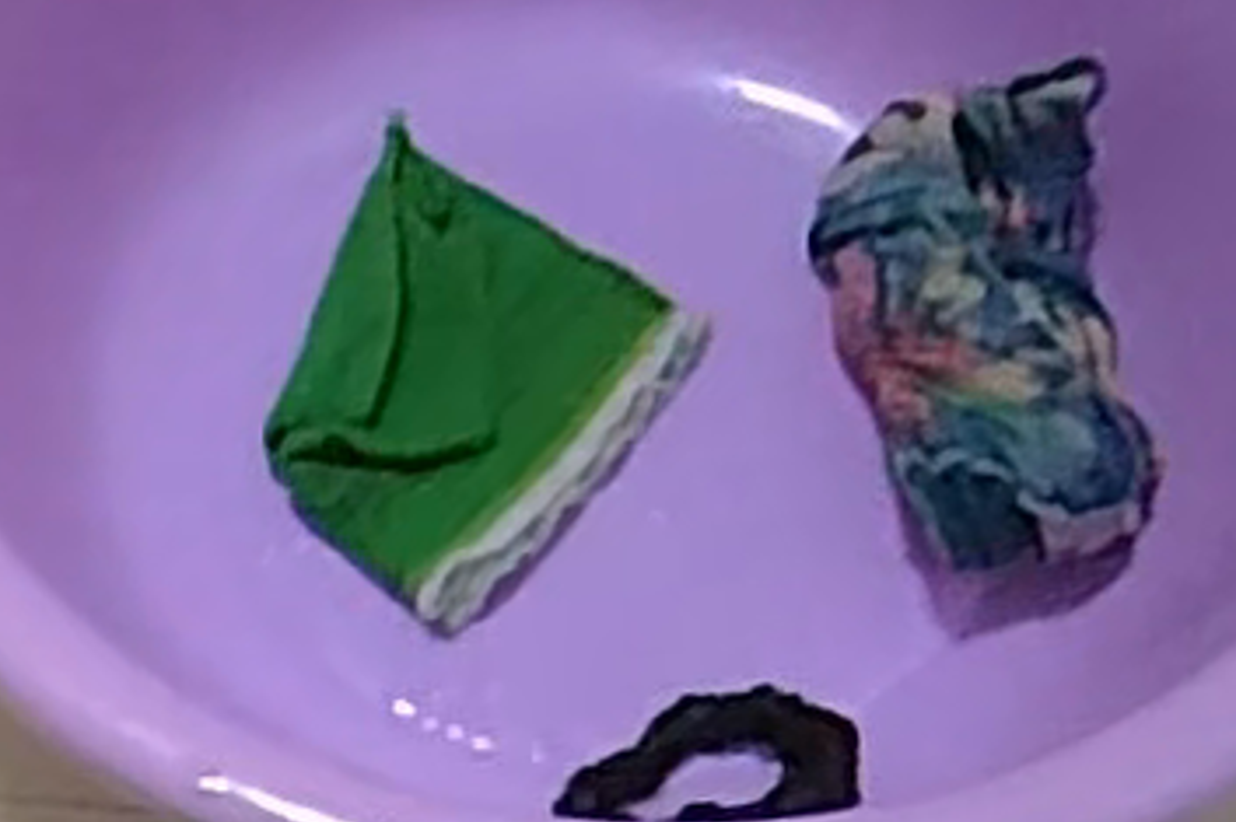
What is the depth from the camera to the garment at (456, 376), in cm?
72.9
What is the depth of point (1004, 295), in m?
0.66
